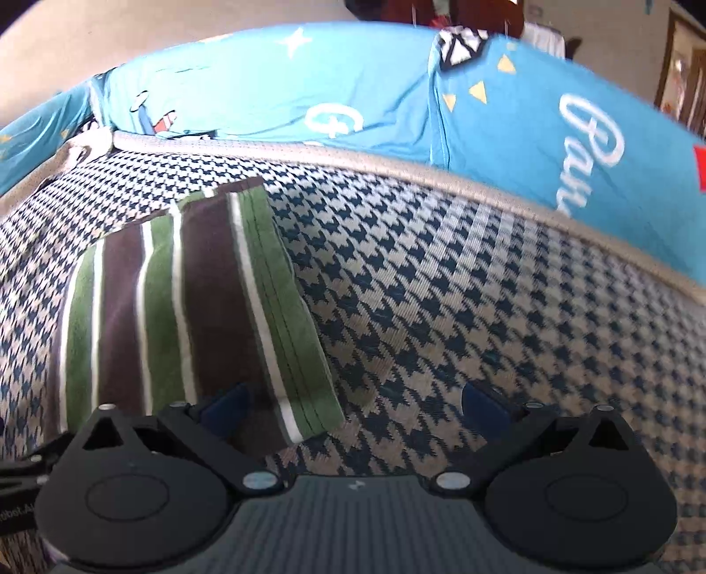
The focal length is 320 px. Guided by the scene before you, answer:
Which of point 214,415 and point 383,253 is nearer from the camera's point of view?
point 214,415

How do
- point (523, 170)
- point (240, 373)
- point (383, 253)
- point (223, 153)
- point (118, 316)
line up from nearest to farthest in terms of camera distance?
point (240, 373)
point (118, 316)
point (383, 253)
point (523, 170)
point (223, 153)

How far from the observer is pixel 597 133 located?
9.69 inches

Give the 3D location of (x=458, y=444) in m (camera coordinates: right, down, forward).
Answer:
(0.058, 0.076, 0.166)

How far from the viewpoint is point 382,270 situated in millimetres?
248

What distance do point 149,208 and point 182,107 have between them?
0.825ft

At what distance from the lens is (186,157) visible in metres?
0.40

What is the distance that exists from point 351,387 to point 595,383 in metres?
0.17

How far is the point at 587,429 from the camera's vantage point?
0.06 meters

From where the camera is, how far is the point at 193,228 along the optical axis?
223 millimetres

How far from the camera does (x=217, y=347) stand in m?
0.17

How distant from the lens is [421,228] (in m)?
0.28

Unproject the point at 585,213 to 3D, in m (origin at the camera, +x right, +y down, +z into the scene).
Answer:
(0.260, -0.105, 0.294)

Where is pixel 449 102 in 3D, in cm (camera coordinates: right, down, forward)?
(10.3, -22.2, 29.9)

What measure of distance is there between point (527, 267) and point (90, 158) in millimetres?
746

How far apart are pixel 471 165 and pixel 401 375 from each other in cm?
25.7

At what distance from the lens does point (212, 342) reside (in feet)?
0.57

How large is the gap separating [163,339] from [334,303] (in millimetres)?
117

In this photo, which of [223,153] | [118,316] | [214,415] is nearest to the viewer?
[214,415]

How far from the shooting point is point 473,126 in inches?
11.90

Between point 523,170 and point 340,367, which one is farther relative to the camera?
point 523,170

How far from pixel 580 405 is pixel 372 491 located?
191 millimetres
